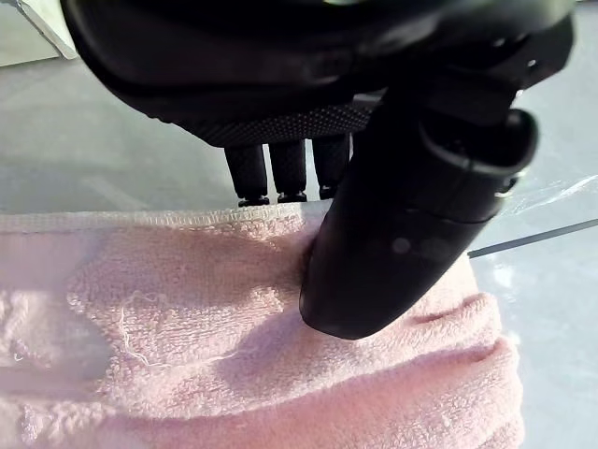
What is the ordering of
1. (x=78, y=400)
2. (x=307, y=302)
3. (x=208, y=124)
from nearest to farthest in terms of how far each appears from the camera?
(x=208, y=124), (x=307, y=302), (x=78, y=400)

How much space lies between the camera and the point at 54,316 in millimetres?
120

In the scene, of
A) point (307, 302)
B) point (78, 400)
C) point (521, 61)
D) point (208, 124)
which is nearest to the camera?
point (521, 61)

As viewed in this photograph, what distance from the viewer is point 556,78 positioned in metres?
0.26

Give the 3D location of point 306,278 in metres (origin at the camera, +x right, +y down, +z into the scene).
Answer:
(-0.002, 0.015, 0.097)

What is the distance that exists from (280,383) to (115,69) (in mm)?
111

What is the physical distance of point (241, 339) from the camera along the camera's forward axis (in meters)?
0.11

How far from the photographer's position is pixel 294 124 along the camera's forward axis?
0.239 feet

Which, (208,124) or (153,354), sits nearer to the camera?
(208,124)

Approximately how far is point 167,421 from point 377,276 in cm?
10.9

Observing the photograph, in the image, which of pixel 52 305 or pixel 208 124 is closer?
pixel 208 124

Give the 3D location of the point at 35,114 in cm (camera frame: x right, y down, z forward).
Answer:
(-21.4, -9.4, 21.6)

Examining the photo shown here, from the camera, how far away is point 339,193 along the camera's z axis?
2.84 inches

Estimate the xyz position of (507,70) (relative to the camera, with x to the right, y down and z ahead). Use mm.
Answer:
(30, -26, 44)

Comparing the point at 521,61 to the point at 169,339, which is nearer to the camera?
the point at 521,61

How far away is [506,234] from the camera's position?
23.5cm

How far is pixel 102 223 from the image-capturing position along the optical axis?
0.12 meters

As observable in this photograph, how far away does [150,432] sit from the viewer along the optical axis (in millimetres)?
117

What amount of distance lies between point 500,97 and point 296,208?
7.1 cm

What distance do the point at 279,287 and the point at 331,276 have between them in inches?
1.17

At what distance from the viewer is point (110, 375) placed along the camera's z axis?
0.378ft

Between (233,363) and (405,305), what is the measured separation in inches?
2.85

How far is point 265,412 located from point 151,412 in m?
0.05
